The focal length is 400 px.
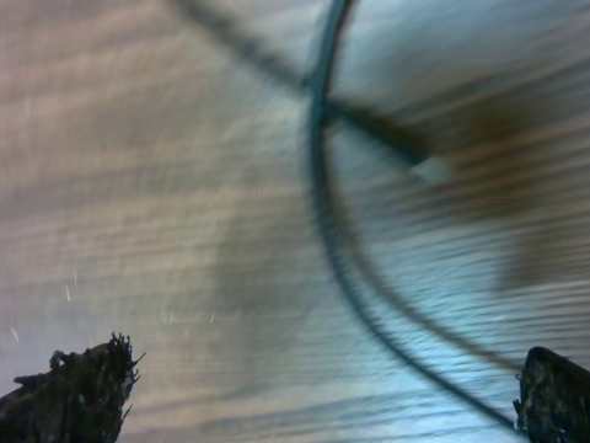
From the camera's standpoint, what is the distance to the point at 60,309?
0.559ft

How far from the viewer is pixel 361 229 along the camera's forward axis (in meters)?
0.119

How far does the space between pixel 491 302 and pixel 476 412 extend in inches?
1.69

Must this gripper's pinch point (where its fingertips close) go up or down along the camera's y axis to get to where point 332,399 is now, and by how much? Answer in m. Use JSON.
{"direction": "down", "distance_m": 0.030}

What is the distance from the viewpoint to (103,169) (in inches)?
5.49

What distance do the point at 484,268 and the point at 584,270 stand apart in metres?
0.026

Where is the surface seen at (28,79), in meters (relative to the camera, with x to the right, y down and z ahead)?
(-0.086, -0.046, 0.136)

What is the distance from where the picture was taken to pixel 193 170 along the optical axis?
5.08 inches

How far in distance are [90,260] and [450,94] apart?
0.137 metres

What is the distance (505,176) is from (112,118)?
0.119 metres

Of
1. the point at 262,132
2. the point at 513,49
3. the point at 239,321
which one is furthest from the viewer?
the point at 239,321

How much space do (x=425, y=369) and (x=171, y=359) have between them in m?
0.098

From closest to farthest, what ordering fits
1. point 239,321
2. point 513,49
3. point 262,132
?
1. point 513,49
2. point 262,132
3. point 239,321

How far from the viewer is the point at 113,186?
14.1 centimetres

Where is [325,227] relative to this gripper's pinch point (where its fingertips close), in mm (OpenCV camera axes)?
(1, -33, 27)

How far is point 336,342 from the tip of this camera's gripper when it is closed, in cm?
4.2

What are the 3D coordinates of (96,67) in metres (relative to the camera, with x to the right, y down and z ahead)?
(-0.060, -0.047, 0.127)

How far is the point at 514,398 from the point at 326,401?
0.064 meters

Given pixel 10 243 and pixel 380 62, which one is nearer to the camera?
pixel 380 62

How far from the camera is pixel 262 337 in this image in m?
0.144

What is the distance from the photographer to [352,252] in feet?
0.401

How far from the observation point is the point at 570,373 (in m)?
0.074

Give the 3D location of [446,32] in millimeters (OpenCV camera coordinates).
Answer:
(37, -46, 94)

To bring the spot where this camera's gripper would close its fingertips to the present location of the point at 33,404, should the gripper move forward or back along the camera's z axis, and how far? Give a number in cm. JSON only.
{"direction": "back", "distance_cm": 2.7}

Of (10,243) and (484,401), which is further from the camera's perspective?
(10,243)

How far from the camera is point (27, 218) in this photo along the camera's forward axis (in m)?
0.158
